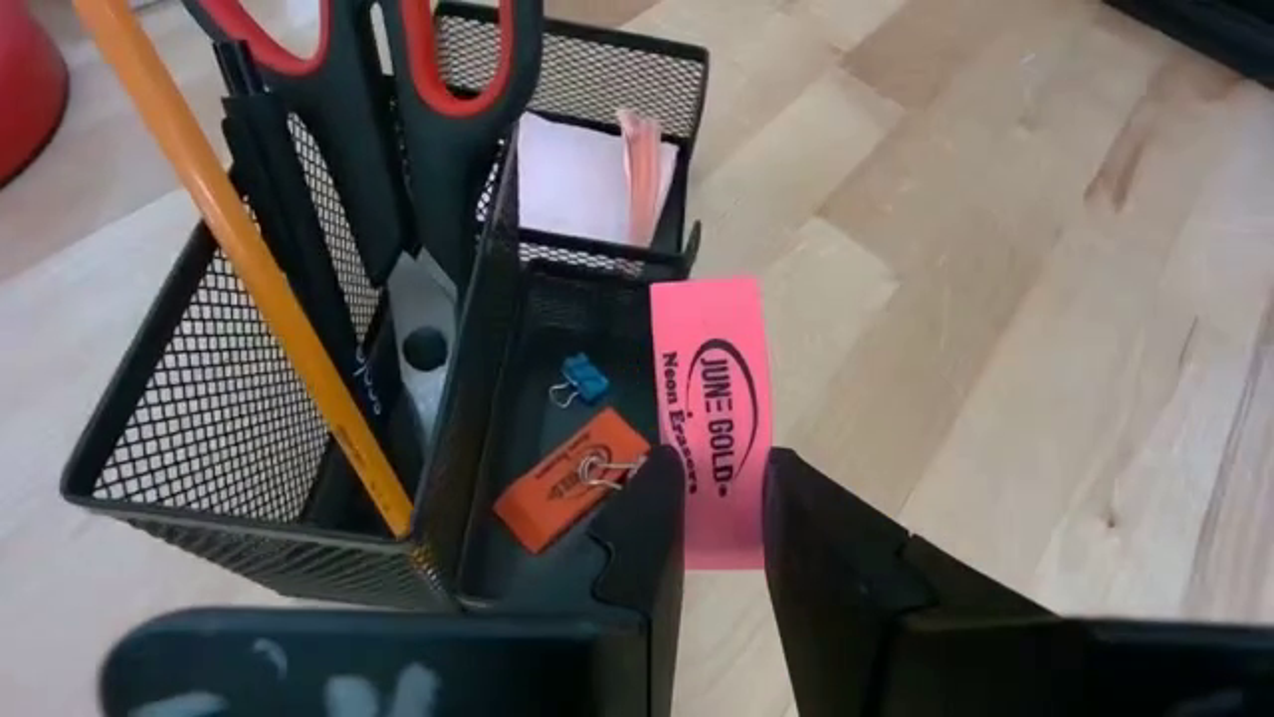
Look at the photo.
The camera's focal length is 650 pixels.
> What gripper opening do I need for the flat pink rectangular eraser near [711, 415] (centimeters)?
The width across the flat pink rectangular eraser near [711, 415] works out to 1.9 centimeters.
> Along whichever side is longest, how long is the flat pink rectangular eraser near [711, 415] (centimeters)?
A ruler laid along the flat pink rectangular eraser near [711, 415] would read about 5.1 centimeters.
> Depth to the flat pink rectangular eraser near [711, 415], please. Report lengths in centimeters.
In camera coordinates, the flat pink rectangular eraser near [711, 415] has a depth of 11.3 centimeters.
